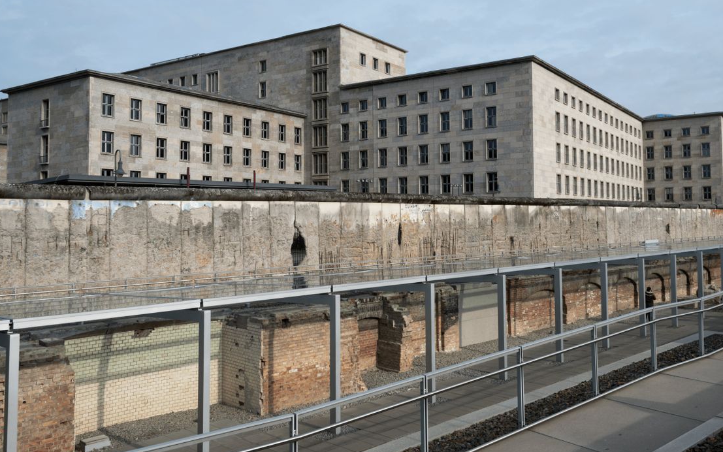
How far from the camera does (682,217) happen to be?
1799 inches

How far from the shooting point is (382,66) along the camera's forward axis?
55419 millimetres

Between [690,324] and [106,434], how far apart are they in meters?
13.8

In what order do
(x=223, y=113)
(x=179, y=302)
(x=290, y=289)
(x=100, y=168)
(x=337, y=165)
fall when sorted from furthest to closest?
(x=337, y=165), (x=223, y=113), (x=100, y=168), (x=290, y=289), (x=179, y=302)

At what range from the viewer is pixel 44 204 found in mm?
14880

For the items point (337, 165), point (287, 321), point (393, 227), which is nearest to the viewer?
point (287, 321)

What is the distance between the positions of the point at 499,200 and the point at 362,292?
1287 cm

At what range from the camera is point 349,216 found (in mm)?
21872

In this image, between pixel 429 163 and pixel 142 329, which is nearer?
pixel 142 329

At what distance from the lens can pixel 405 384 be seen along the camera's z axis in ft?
23.0

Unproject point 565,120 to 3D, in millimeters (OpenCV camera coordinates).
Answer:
(16698, -8610, 49047)

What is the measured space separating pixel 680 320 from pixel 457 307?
665 centimetres

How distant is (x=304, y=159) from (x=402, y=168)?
865cm

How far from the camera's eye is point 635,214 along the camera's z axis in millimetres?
39555

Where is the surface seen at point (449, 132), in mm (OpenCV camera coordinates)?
(7013, -7446, 48175)

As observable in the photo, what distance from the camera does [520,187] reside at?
146ft

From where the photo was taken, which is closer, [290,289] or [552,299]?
[290,289]

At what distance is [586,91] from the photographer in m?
52.8

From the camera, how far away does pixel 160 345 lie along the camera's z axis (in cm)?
1289

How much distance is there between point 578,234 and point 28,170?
113 feet

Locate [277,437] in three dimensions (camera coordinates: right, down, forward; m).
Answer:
(-1.13, 2.85, 8.08)

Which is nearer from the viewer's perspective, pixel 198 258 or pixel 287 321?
pixel 287 321

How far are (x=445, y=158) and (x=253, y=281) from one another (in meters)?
37.8
